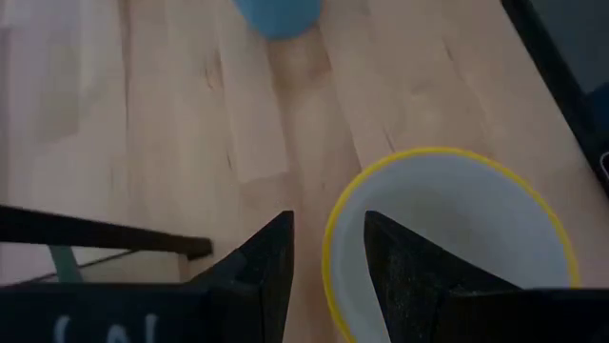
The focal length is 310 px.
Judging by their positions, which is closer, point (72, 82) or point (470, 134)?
point (470, 134)

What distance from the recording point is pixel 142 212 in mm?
243

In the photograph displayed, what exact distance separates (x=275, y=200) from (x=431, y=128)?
130 millimetres

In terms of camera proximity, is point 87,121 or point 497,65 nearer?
point 497,65

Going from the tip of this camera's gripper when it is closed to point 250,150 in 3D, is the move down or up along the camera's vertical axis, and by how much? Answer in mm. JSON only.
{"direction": "up", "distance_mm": 39}

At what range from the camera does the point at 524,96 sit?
0.231 meters

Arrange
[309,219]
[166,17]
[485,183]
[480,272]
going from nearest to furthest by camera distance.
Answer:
[480,272] < [485,183] < [309,219] < [166,17]

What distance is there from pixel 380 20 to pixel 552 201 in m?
0.195

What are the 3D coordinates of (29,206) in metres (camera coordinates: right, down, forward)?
(-0.234, 0.027, 0.258)

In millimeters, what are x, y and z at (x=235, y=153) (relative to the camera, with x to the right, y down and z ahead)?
(-57, -17, 248)

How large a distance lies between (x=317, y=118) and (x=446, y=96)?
0.102 metres

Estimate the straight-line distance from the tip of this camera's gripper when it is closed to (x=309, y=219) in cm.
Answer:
11.6

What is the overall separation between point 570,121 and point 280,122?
8.43 inches

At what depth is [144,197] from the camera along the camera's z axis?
0.809ft

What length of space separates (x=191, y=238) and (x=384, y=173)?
0.139 m

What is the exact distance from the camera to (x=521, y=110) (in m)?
0.228

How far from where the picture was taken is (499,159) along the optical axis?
22.0cm

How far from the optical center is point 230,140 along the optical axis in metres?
0.252

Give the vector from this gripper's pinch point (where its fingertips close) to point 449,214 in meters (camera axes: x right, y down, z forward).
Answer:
(0.047, -0.003, 0.013)

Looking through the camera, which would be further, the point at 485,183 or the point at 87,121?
the point at 87,121

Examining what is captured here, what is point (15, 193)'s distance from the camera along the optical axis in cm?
26.4

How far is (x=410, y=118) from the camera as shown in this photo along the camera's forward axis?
23.8 centimetres

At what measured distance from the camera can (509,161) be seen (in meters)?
0.218

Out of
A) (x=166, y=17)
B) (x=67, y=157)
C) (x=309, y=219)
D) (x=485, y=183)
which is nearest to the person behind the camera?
(x=485, y=183)

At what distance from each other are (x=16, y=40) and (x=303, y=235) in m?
0.367

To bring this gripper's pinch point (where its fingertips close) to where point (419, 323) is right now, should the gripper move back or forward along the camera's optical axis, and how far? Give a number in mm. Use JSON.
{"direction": "back", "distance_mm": 41}

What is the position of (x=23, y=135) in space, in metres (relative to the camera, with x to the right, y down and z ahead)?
(-0.262, -0.036, 0.282)
